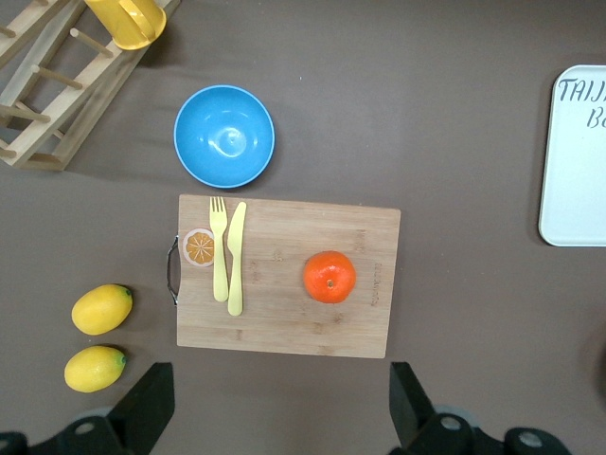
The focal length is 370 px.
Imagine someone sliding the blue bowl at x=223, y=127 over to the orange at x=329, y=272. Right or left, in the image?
right

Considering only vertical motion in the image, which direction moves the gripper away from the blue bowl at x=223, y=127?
down

